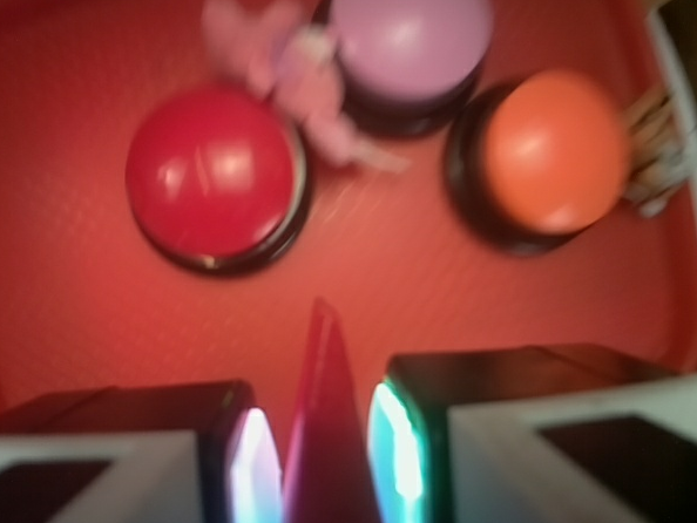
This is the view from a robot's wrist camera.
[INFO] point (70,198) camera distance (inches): 6.8
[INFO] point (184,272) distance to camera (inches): 7.2
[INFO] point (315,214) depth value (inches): 7.6
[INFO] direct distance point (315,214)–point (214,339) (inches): 3.1
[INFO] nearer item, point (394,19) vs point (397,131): point (394,19)
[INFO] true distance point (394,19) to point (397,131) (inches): 2.0
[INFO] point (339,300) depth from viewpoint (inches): 7.6
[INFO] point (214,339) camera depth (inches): 7.2
